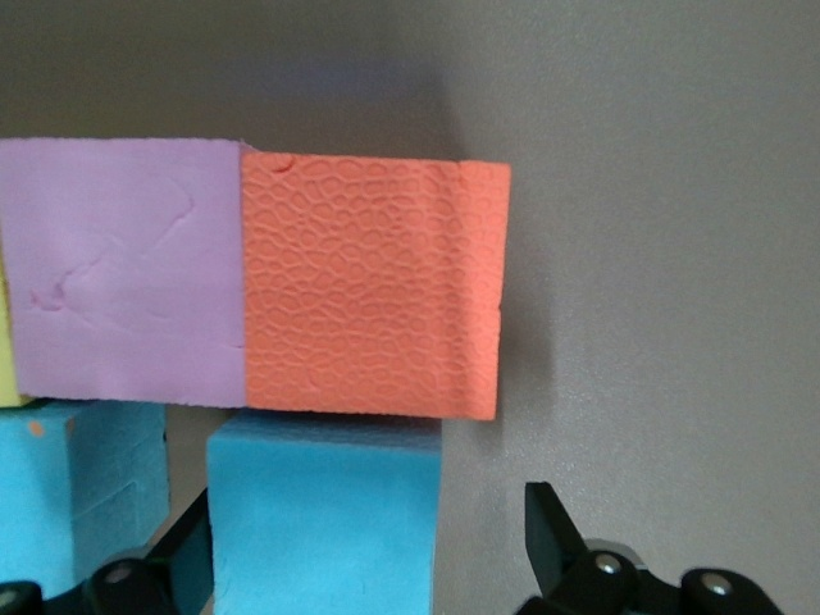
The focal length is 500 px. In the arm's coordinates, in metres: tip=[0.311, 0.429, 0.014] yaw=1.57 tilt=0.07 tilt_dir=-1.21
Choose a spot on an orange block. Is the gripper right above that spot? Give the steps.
Orange block: at (374, 255)
Where the gripper would land: (380, 490)
Gap right in the image: about 0.006 m
Gap up in the image: about 0.078 m
Image right, in the arm's axes = (cos(yaw), sin(yaw)) = (cos(1.57), sin(1.57)) = (0.001, 1.000)
Image up, in the arm's axes = (-sin(yaw), cos(yaw)) = (-1.000, 0.001)
Move = gap right * image right + gap up * image up = 0.006 * (0.001, 1.000) + 0.078 * (-1.000, 0.001) = (-0.078, 0.006) m
Goal = tip + move = (0.311, 0.429) + (-0.078, 0.006) = (0.233, 0.435) m
Distance to move = sqrt((-0.078)^2 + 0.006^2) = 0.078 m
Lined up (within 0.02 m)? 0.078 >= 0.02, so no
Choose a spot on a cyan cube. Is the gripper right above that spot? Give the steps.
Cyan cube: at (323, 499)
Where the gripper would land: (380, 490)
Gap right in the image: about -0.008 m
Gap up in the image: about 0.020 m
Image right, in the arm's axes = (cos(yaw), sin(yaw)) = (cos(1.57), sin(1.57)) = (0.001, 1.000)
Image up, in the arm's axes = (-sin(yaw), cos(yaw)) = (-1.000, 0.001)
Move = gap right * image right + gap up * image up = -0.008 * (0.001, 1.000) + 0.020 * (-1.000, 0.001) = (-0.020, -0.008) m
Goal = tip + move = (0.311, 0.429) + (-0.020, -0.008) = (0.291, 0.421) m
Distance to move = sqrt((-0.020)^2 + (-0.008)^2) = 0.022 m
Lined up (within 0.02 m)? 0.022 >= 0.02, so no
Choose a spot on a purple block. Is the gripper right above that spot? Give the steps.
Purple block: at (123, 227)
Where the gripper would land: (380, 490)
Gap right in the image: about -0.053 m
Gap up in the image: about 0.085 m
Image right, in the arm's axes = (cos(yaw), sin(yaw)) = (cos(1.57), sin(1.57)) = (0.001, 1.000)
Image up, in the arm's axes = (-sin(yaw), cos(yaw)) = (-1.000, 0.001)
Move = gap right * image right + gap up * image up = -0.053 * (0.001, 1.000) + 0.085 * (-1.000, 0.001) = (-0.085, -0.053) m
Goal = tip + move = (0.311, 0.429) + (-0.085, -0.053) = (0.226, 0.376) m
Distance to move = sqrt((-0.085)^2 + (-0.053)^2) = 0.100 m
Lined up (within 0.02 m)? 0.100 >= 0.02, so no
